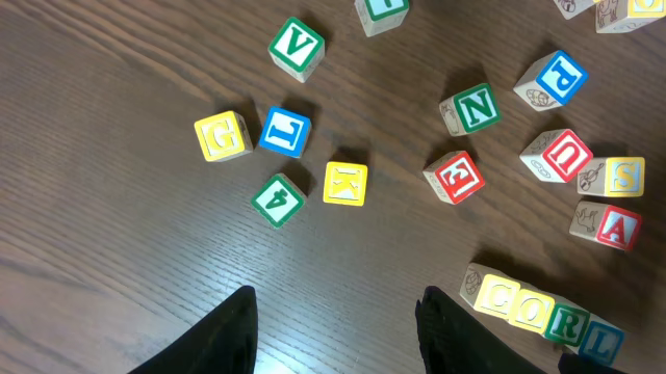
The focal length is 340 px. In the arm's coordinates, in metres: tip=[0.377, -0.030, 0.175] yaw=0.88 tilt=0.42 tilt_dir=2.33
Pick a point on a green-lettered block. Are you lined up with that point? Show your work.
Green-lettered block: pixel (278, 201)
Where the gripper would land: (322, 218)
Offset right in the picture ≈ -0.032 m
Offset up in the picture ≈ 0.017 m
Picture right, in the arm's axes = (cos(yaw), sin(yaw)) = (cos(0.88), sin(0.88)) = (0.637, 0.771)
Picture up, in the arm's axes = (-sin(yaw), cos(yaw)) = (-0.771, 0.637)
Move = offset right × picture right + offset up × picture up = -0.032 × (0.637, 0.771) + 0.017 × (-0.771, 0.637) = (-0.033, -0.014) m
New position = tip + move = (0.377, -0.030) + (-0.033, -0.014) = (0.344, -0.044) m
Length of the move = √((-0.033)² + (-0.014)²) = 0.036 m
Lined up (within 0.02 m)? 0.036 ≥ 0.02, so no
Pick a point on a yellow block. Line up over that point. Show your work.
Yellow block: pixel (346, 182)
Where the gripper would land: (322, 218)
Offset right in the picture ≈ 0.017 m
Offset up in the picture ≈ 0.032 m
Picture right, in the arm's axes = (cos(yaw), sin(yaw)) = (cos(0.88), sin(0.88)) = (0.637, 0.771)
Picture up, in the arm's axes = (-sin(yaw), cos(yaw)) = (-0.771, 0.637)
Move = offset right × picture right + offset up × picture up = 0.017 × (0.637, 0.771) + 0.032 × (-0.771, 0.637) = (-0.014, 0.033) m
New position = tip + move = (0.377, -0.030) + (-0.014, 0.033) = (0.363, 0.003) m
Length of the move = √((-0.014)² + 0.033²) = 0.036 m
Lined up to begin with (within 0.02 m)? 0.036 ≥ 0.02, so no
